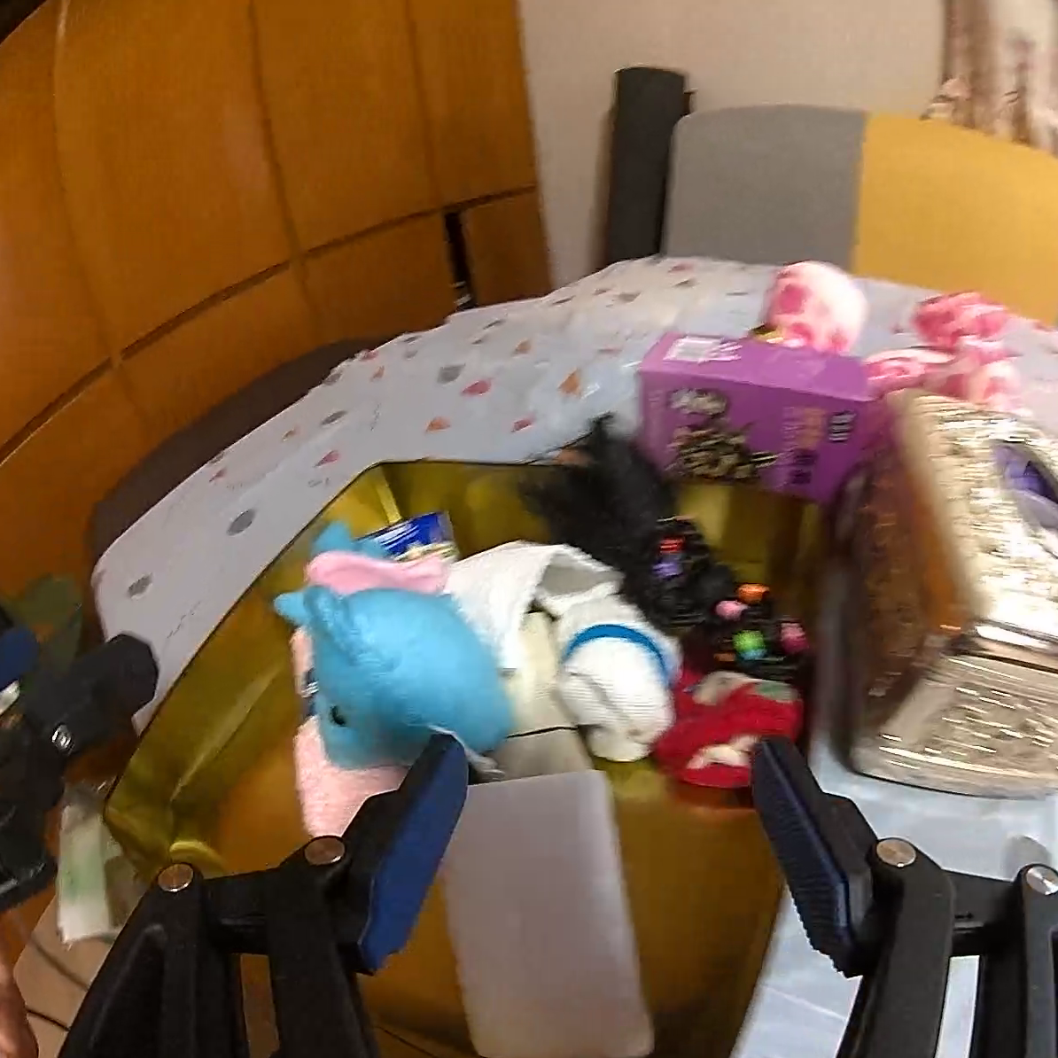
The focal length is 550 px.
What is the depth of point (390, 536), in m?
0.300
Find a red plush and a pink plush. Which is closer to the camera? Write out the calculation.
Red plush: at (720, 711), depth ≈ 19.1 cm
Pink plush: at (814, 307), depth ≈ 30.6 cm
Depths: 19.1 < 30.6
Closer: red plush
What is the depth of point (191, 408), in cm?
69.3
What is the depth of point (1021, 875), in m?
0.061
